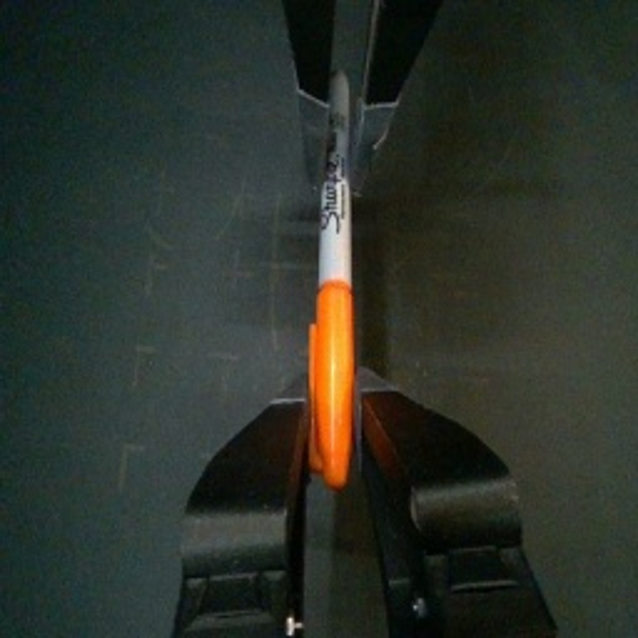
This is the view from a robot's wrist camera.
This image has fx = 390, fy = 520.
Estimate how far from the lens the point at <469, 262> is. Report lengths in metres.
0.186
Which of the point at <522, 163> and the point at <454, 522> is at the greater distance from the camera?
point at <522, 163>
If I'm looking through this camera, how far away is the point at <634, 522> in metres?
0.160
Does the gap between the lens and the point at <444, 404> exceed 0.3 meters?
No
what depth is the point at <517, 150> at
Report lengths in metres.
0.198
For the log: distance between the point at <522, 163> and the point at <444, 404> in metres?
0.103
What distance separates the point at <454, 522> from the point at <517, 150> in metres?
0.181
